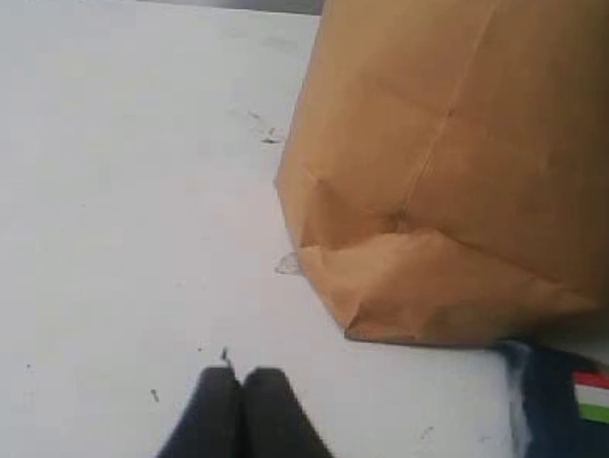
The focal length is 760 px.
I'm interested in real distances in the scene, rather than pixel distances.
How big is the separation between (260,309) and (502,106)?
156 millimetres

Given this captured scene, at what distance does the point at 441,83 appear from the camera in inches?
12.83

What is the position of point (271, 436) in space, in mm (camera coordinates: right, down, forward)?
(-4, 25, 93)

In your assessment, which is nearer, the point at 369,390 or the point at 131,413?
the point at 131,413

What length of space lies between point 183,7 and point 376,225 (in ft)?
1.353

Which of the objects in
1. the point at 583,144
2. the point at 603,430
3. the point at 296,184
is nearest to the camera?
the point at 583,144

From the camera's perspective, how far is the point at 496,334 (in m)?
0.375

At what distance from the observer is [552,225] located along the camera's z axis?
1.091 feet

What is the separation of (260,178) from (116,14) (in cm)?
26.6

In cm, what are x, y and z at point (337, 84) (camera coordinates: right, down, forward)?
(1.6, -6.9, 37.1)

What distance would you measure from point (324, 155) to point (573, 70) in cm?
13.6

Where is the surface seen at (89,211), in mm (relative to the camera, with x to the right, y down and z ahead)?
(-121, -10, 423)

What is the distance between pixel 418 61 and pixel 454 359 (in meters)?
0.153

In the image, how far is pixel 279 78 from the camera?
63.0 cm

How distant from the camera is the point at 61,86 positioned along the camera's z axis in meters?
0.536

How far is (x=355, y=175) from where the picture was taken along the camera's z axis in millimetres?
390

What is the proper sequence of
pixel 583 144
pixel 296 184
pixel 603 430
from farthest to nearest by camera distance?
pixel 296 184, pixel 603 430, pixel 583 144

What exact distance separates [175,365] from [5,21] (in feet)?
1.278

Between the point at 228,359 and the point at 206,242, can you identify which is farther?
the point at 206,242

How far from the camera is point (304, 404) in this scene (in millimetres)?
343

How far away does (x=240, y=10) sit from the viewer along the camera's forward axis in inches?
29.37

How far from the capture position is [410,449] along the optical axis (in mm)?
339
